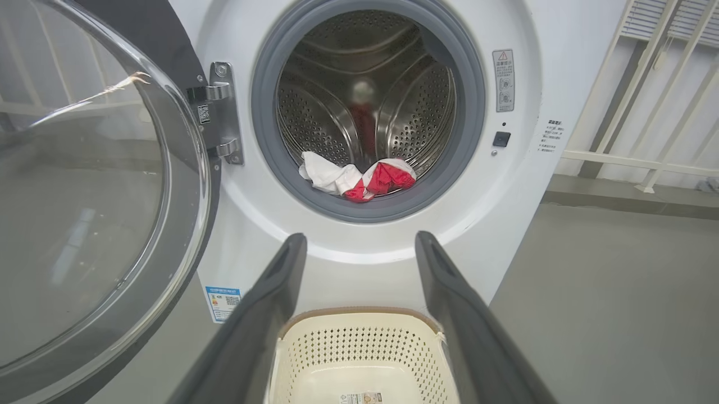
The distance between the lens and the spot at pixel (577, 324) is 0.69 m.
As far as I can tell, the spot at pixel (189, 139) is 0.24 m from the camera.
Relative to the camera, the spot at pixel (596, 337) sits at a depth of 0.65 m.
The distance from the camera to the spot at pixel (598, 322) comes out to 0.69 m.
Of the spot at pixel (222, 17) and the spot at pixel (553, 197), the more distant from the viewpoint is the spot at pixel (553, 197).
